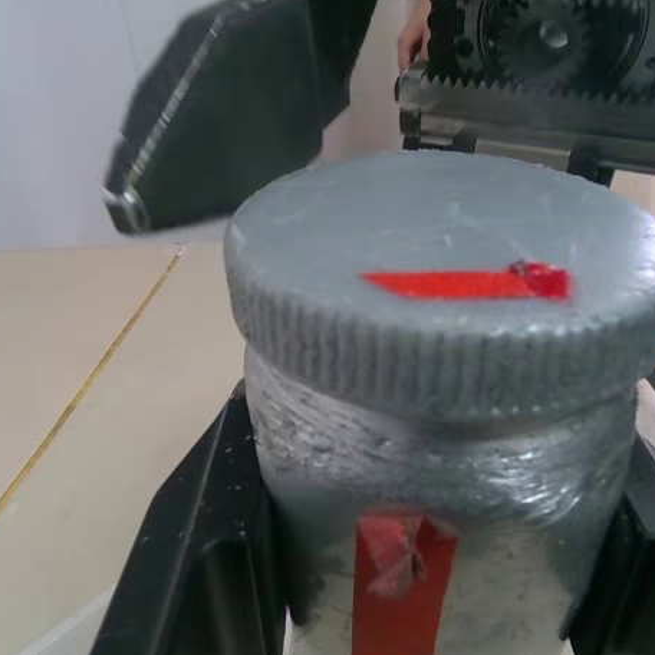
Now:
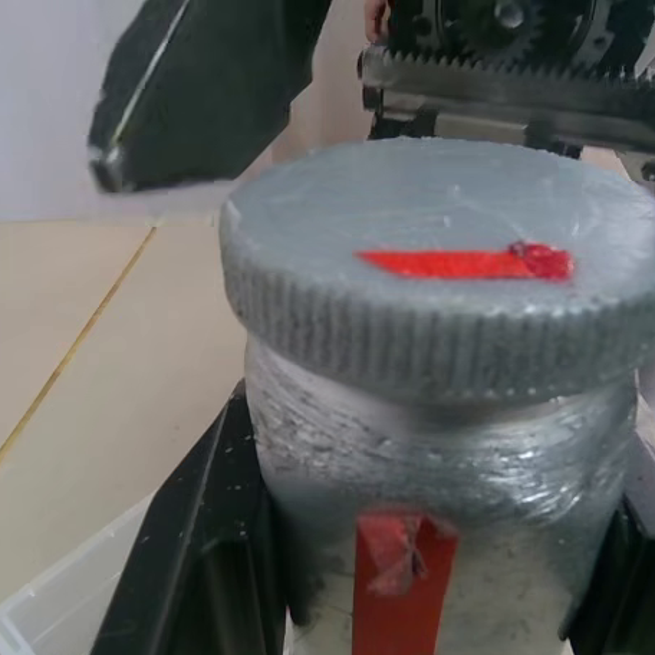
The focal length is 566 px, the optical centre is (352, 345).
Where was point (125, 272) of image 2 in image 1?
[146, 301]
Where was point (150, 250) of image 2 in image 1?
[171, 280]
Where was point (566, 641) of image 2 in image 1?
on the gripper
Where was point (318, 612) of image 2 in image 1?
on the gripper
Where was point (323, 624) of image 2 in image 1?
on the gripper
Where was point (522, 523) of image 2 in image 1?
on the gripper
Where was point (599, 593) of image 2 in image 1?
on the gripper
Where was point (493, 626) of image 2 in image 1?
on the gripper
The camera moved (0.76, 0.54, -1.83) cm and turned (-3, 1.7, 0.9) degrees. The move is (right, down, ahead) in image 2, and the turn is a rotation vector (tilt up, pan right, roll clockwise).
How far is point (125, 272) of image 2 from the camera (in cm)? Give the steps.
Same point in image 1: (146, 301)
Lens distortion: small
Without the rotation = (146, 301) rotated by (3, -1.7, -0.9) degrees = (125, 274)
Shift in y = 274 - 272 = 2 px, too small to triangulate
Depth ≈ 50.6 cm
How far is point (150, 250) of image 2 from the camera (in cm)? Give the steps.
Same point in image 1: (171, 280)
Lens distortion: small
Without the rotation = (171, 280) rotated by (3, -1.7, -0.9) degrees = (150, 252)
Shift in y = 252 - 250 = 2 px, too small to triangulate
Depth ≈ 53.8 cm
